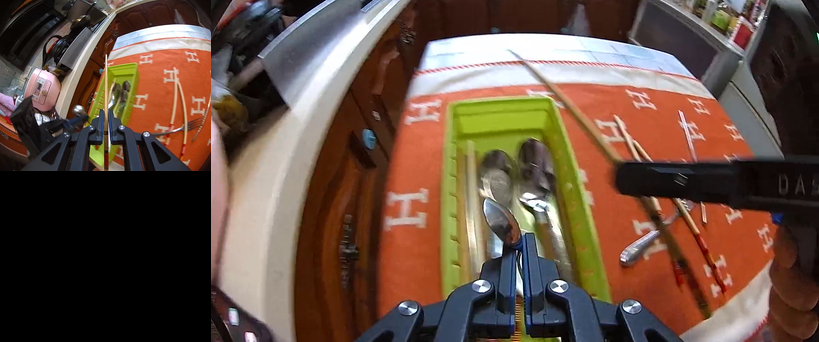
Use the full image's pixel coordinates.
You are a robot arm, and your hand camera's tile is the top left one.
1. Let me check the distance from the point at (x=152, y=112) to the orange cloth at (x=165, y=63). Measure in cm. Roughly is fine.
Estimated: 15cm.
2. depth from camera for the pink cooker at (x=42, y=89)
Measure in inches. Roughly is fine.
About 12in.
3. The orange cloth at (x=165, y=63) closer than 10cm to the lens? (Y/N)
N
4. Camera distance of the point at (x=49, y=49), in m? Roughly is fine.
The point at (x=49, y=49) sits about 0.42m away.
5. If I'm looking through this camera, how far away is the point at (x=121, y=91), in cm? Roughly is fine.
Close to 23cm.
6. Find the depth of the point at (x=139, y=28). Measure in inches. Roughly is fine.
29in.
